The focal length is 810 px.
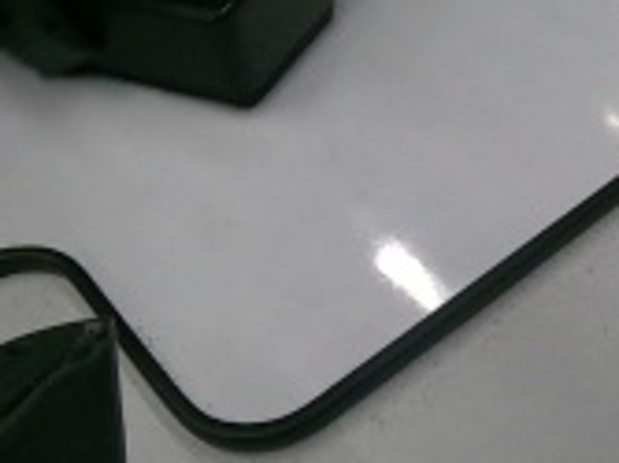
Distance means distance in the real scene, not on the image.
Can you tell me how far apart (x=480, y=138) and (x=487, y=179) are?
1.4cm

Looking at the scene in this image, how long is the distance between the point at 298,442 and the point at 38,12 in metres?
0.127

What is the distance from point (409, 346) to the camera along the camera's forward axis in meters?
0.152

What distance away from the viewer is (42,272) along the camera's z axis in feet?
0.610

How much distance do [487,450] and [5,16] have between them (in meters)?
0.158

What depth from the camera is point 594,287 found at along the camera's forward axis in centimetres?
15.6

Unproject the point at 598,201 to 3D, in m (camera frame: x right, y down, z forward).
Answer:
(0.062, -0.006, 0.166)

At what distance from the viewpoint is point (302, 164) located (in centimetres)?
19.2

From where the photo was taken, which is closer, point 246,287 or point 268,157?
point 246,287

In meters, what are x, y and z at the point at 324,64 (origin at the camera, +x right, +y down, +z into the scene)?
(0.005, -0.043, 0.216)

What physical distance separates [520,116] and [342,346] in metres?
0.074

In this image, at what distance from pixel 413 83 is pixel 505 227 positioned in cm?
5.5

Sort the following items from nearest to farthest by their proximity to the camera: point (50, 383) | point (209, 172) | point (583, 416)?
point (50, 383), point (583, 416), point (209, 172)

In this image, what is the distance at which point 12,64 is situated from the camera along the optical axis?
24.2 cm

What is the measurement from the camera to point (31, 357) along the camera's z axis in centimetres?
8.0

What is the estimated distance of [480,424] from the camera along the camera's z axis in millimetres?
141

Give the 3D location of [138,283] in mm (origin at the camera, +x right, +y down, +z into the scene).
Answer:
(-35, 11, 177)

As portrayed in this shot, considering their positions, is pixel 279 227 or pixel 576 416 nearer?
pixel 576 416

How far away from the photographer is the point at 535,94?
19.3 cm

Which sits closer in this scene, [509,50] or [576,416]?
[576,416]

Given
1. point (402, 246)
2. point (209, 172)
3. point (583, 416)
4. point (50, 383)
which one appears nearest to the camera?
point (50, 383)

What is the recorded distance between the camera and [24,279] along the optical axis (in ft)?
0.609
